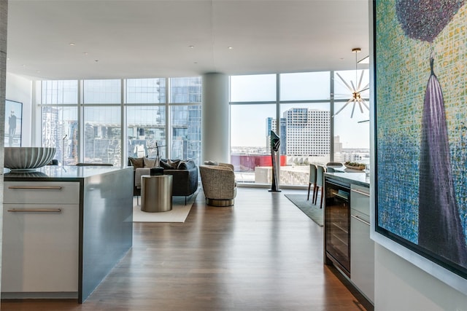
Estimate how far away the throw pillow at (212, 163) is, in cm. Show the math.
Endpoints: (204, 162), (218, 164)
Actual size ≈ 36.6 cm
Size in pixels = √((218 - 204)² + (164 - 162)²) = 14 px
Focal length ≈ 260 px
Distance = focal length · actual size / size in pixels = 260 · 36.6 / 14 = 679.7 cm
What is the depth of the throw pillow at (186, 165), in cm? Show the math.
Endpoints: (177, 166), (196, 166)
Actual size ≈ 37.3 cm
Size in pixels = 196 - 177 = 19 px
Distance = focal length · actual size / size in pixels = 260 · 37.3 / 19 = 510.4 cm
